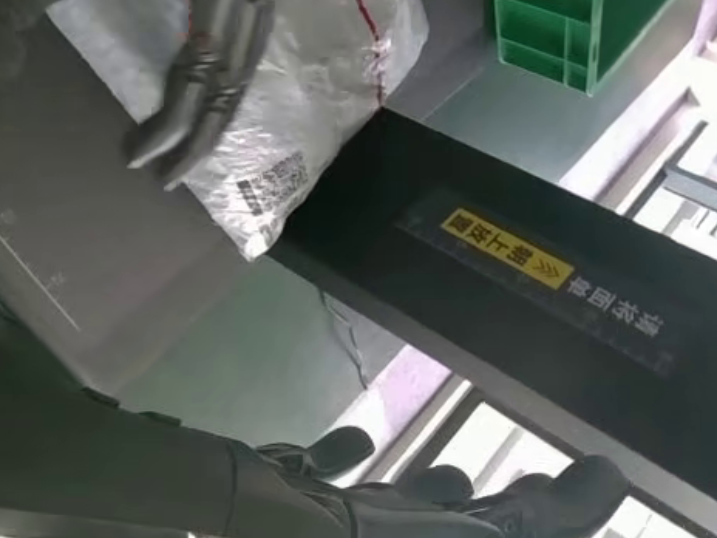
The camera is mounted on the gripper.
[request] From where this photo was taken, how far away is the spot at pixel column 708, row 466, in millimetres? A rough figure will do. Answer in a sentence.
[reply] Along the camera's viewing axis, the spot at pixel column 708, row 466 is 315 mm out.
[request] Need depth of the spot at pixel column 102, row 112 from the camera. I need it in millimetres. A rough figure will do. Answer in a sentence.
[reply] The depth of the spot at pixel column 102, row 112 is 370 mm.
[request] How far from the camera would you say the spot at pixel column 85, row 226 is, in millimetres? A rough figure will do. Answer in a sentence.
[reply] The spot at pixel column 85, row 226 is at a depth of 390 mm.
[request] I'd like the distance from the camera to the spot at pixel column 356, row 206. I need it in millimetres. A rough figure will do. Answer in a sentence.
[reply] From the lens, the spot at pixel column 356, row 206 is about 469 mm away.
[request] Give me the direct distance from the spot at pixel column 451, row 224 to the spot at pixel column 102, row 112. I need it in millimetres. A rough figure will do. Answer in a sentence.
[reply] The real-world distance between the spot at pixel column 451, row 224 and the spot at pixel column 102, row 112 is approximately 214 mm.
